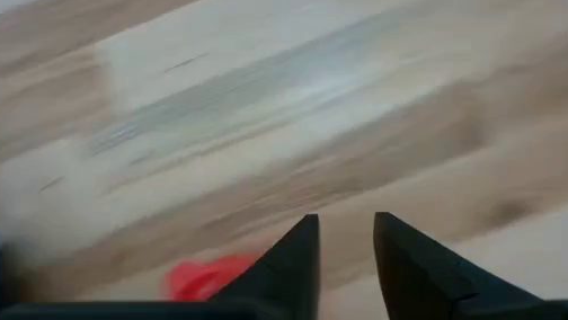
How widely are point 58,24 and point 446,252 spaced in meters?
0.225

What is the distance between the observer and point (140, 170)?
201mm

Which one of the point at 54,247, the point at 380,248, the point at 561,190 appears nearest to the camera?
the point at 380,248

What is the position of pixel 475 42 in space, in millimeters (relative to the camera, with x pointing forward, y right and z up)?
(186, 101, 62)

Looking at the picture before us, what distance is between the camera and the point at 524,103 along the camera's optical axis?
18.3 centimetres

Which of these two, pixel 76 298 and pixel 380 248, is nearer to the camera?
pixel 380 248

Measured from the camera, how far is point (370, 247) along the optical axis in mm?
189

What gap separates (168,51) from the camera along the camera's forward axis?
0.659 ft

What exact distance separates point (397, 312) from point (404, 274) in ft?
0.039

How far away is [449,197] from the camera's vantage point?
186 millimetres

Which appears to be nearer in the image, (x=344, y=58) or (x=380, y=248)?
(x=380, y=248)

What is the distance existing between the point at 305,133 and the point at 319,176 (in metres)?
0.024

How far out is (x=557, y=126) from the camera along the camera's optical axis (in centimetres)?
18.1

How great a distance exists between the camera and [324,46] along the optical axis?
0.193 m

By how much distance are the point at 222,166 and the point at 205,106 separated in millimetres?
33

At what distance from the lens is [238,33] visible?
198 millimetres

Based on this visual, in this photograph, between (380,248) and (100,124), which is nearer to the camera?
(380,248)

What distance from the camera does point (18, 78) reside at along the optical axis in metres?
0.208

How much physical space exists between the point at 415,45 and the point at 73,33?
18.4cm

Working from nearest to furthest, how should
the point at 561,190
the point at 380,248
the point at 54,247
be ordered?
the point at 380,248
the point at 561,190
the point at 54,247

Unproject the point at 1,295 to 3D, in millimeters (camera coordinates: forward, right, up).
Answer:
(205, -151, -73)

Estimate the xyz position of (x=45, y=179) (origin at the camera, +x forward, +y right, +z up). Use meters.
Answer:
(0.206, -0.128, -0.011)
